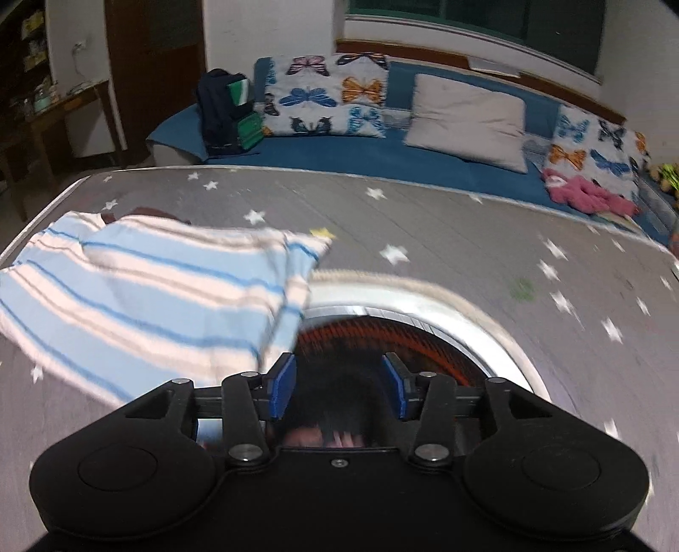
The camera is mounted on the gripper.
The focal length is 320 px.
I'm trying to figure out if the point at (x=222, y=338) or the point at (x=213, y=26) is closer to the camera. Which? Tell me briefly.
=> Going with the point at (x=222, y=338).
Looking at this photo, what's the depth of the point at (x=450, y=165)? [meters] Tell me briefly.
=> Roughly 1.20 m.
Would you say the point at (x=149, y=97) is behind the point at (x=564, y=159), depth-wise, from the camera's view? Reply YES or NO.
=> YES.
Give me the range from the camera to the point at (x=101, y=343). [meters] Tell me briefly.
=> Its depth is about 0.19 m.
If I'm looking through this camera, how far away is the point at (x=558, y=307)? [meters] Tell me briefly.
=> Estimated at 0.25 m.
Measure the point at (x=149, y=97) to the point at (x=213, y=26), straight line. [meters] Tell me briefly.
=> Looks like 0.88 m.
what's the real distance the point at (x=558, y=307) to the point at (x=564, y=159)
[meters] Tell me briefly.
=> About 1.53 m.
